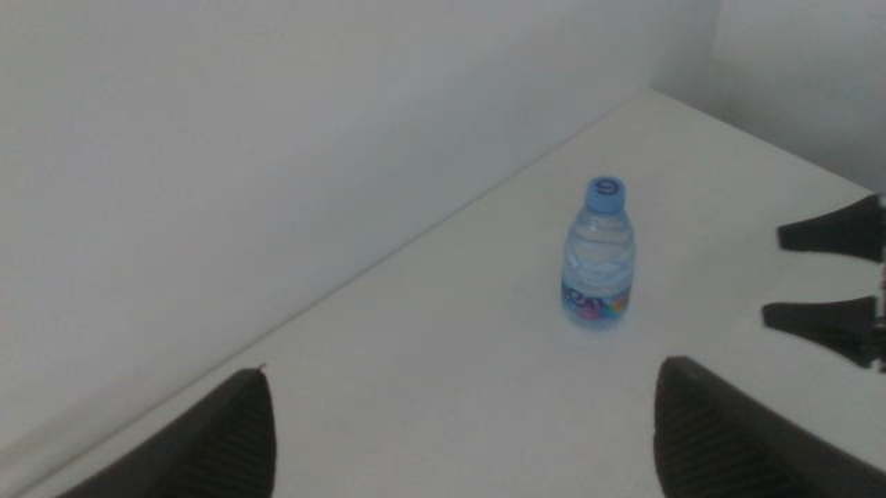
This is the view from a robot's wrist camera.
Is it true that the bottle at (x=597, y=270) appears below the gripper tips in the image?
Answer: No.
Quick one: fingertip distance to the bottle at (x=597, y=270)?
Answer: 449 mm.
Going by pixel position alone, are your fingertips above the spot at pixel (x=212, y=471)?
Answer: Yes.
